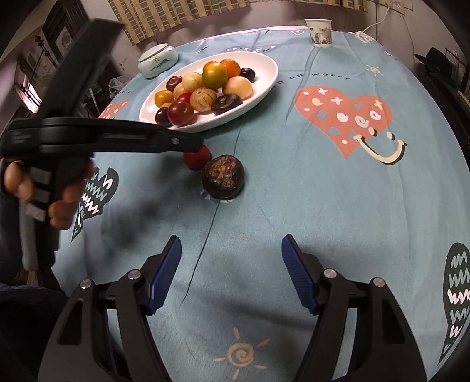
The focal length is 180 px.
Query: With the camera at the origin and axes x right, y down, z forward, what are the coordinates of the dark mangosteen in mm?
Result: (-10, -15, 173)
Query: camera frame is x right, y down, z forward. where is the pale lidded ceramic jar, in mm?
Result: (-226, -393, 396)
